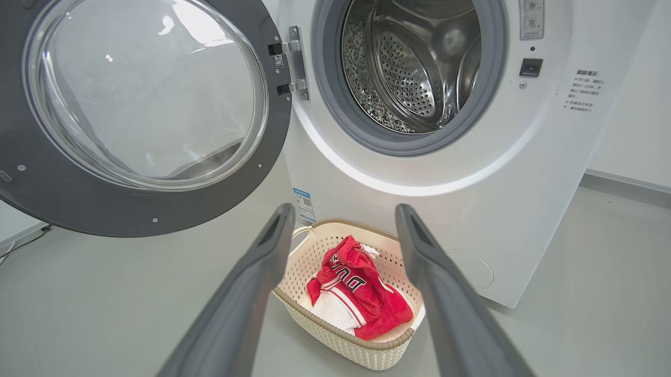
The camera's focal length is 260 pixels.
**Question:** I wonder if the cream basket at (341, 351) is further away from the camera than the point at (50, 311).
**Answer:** No.

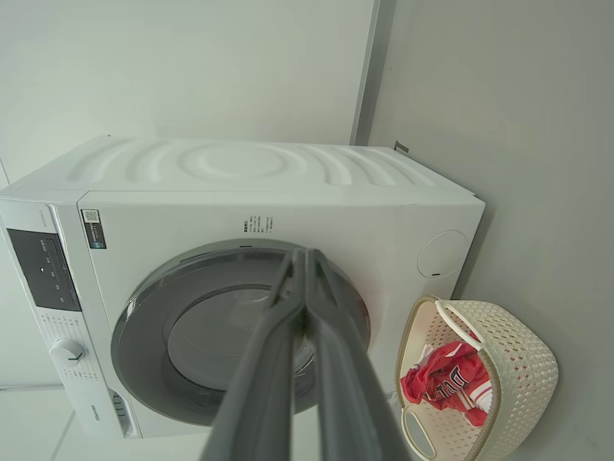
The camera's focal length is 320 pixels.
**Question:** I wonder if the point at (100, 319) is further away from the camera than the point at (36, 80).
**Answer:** No.

